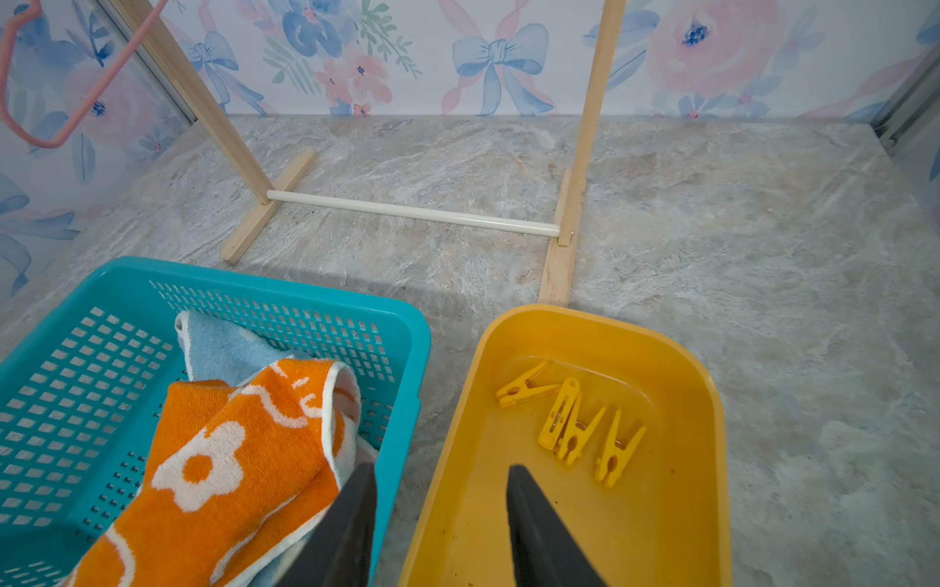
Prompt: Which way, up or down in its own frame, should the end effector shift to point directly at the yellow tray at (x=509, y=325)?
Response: Down

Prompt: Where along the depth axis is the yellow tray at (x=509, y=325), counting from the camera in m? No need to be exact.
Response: 0.28m

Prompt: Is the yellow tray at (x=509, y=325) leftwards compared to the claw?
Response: No

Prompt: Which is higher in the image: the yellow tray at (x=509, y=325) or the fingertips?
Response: The yellow tray at (x=509, y=325)

